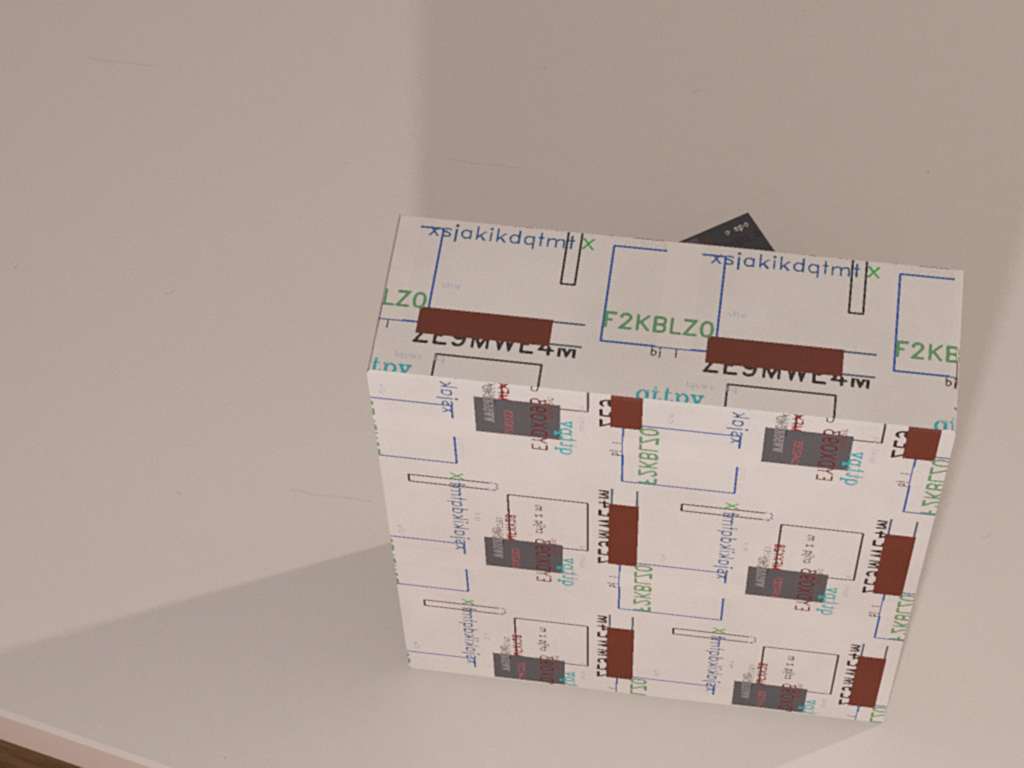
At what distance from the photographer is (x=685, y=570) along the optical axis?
0.808 m

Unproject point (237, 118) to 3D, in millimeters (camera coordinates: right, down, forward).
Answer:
(-121, -117, 1050)

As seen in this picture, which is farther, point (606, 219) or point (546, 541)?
point (606, 219)

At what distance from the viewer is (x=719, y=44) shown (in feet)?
3.495

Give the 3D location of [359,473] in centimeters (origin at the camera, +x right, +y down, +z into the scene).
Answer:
(-6.1, 3.6, 95.2)

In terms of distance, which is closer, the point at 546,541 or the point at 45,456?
the point at 546,541

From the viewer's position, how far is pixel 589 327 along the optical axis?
0.735 metres

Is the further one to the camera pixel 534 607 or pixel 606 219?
pixel 606 219

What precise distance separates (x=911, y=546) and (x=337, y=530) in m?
0.258

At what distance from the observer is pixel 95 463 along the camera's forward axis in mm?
957

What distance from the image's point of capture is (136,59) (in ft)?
3.509

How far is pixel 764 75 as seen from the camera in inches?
41.54

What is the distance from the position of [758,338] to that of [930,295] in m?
0.056

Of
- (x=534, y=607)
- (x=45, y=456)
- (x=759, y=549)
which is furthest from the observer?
(x=45, y=456)

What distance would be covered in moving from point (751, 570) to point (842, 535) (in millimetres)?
41

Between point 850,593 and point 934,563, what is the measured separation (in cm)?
12.8

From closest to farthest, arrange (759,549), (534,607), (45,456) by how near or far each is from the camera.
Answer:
1. (759,549)
2. (534,607)
3. (45,456)

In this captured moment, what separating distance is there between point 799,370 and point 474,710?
0.236 m

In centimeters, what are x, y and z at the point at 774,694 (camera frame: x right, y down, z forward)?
(9.7, 11.4, 87.9)

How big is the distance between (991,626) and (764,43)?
0.979 ft

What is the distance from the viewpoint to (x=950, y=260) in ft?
3.278

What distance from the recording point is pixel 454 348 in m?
0.732

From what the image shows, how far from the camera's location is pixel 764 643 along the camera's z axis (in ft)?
2.774
